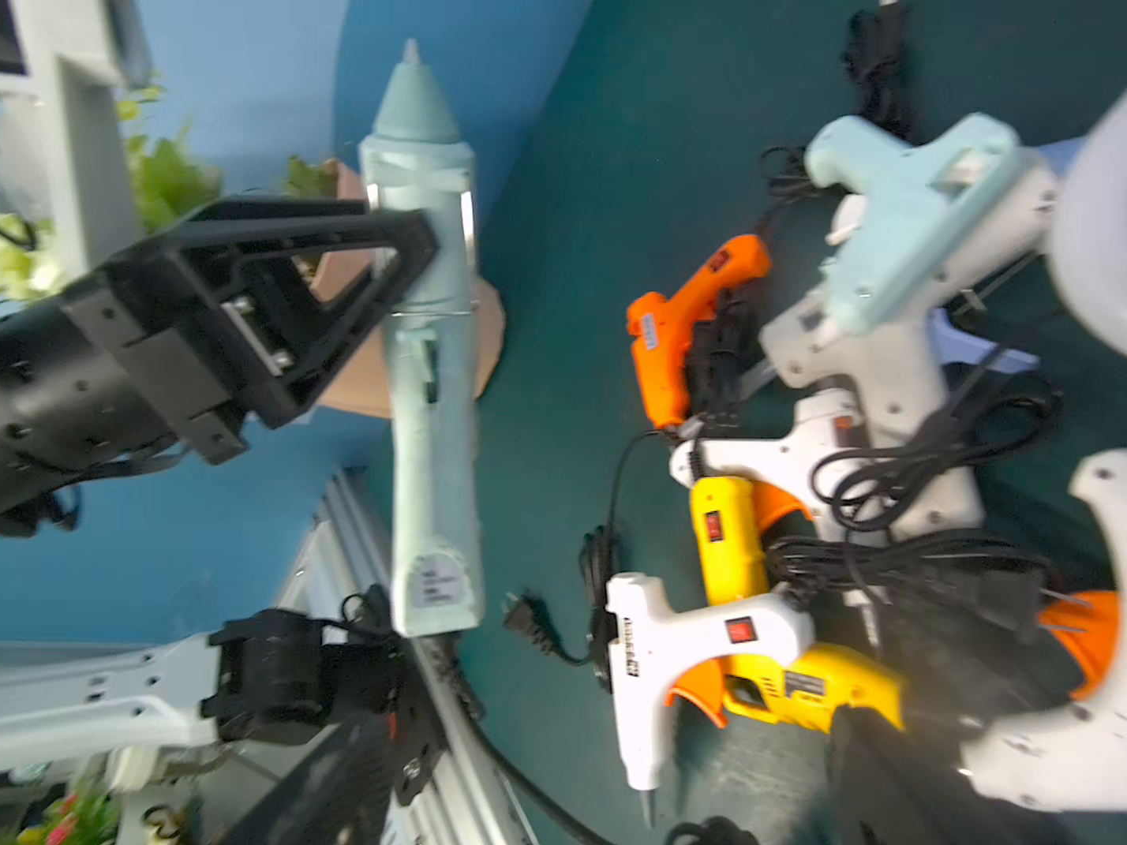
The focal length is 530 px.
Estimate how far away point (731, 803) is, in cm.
28.1
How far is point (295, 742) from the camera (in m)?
0.440
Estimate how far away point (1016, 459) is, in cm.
23.9
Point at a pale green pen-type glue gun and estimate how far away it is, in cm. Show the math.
Position in the image: (432, 425)
Edges: (383, 342), (479, 335)
Apparent size = sqrt((479 - 383)^2 + (342 - 335)^2) = 96 px
Physical size ≈ 3.6 cm
Distance from the camera = focal length * physical size / apparent size = 530 * 3.6 / 96 = 19.9 cm
